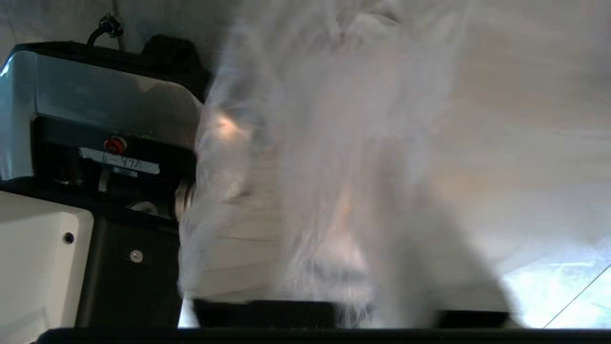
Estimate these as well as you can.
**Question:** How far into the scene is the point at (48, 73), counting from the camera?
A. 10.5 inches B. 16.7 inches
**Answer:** B

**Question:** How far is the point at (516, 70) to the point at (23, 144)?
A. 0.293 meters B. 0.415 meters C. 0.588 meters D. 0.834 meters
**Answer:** D

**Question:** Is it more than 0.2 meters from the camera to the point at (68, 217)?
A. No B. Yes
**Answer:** B

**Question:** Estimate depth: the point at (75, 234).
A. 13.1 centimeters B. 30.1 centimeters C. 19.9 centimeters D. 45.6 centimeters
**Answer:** B

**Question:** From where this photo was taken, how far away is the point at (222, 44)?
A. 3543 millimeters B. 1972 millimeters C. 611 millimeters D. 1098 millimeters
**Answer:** C

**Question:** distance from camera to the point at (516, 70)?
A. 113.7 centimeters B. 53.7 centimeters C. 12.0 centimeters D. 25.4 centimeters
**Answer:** B

